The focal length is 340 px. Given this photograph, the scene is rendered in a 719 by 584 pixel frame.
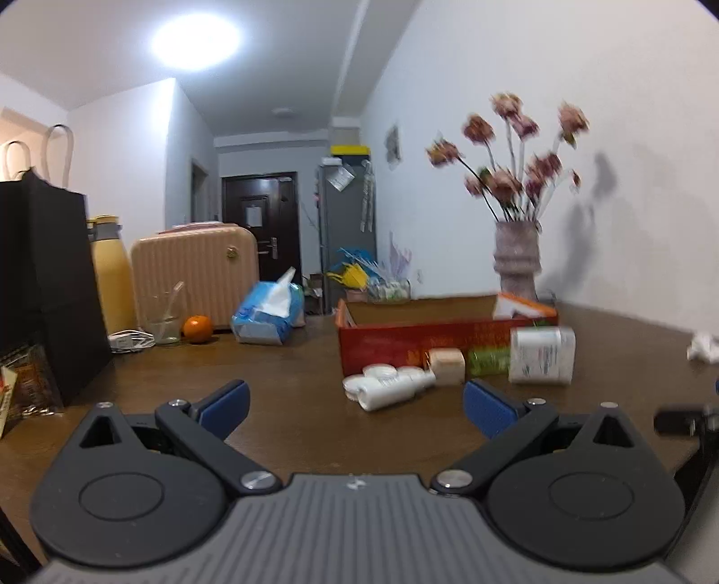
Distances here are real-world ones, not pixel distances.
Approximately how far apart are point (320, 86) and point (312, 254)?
101.09 inches

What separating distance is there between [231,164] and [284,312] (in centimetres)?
491.4

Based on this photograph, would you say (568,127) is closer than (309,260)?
Yes

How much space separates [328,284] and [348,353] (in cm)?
304.9

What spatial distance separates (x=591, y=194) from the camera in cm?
74.2

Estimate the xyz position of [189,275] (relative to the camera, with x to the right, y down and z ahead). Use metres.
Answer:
(-0.375, -0.055, 0.683)

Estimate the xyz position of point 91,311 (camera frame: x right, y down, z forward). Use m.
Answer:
(-0.481, 0.021, 0.465)

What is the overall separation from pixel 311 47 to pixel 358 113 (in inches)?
54.45

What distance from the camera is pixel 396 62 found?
7.277 feet

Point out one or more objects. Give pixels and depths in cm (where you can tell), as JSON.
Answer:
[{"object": "tan cube", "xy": [446, 366], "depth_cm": 40.1}, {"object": "red cardboard box", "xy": [418, 344], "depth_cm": 44.1}, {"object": "yellow flask", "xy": [110, 274], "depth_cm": 64.9}, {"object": "black paper bag", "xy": [42, 288]}, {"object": "tissue pack", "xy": [268, 315], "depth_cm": 58.9}, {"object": "glass", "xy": [165, 325]}]

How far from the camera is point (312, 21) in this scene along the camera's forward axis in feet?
6.301

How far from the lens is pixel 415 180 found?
218.6 centimetres

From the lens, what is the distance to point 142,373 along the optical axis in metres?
0.456

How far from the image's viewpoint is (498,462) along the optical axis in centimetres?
6.5

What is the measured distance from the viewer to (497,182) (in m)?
0.667

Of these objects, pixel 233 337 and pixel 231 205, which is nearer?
pixel 233 337

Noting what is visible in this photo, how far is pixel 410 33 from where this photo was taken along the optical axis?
1.813 meters
